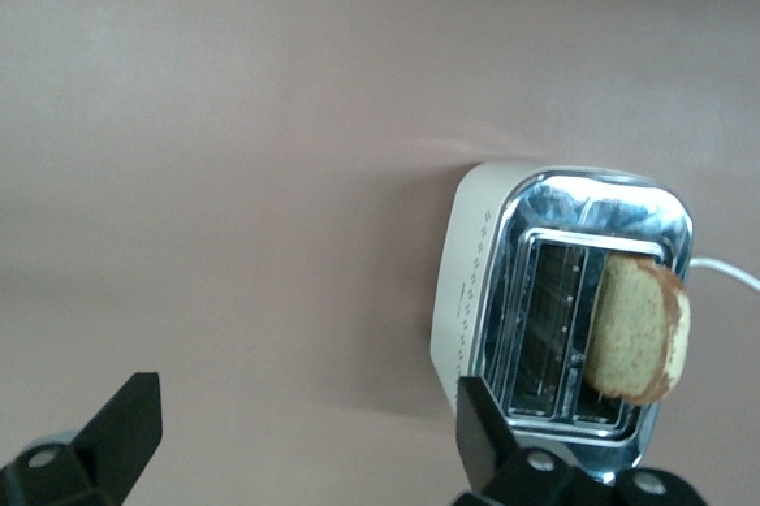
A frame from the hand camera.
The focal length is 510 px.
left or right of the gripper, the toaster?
Right

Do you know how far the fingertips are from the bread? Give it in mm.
299 mm

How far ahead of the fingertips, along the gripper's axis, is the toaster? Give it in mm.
212 mm

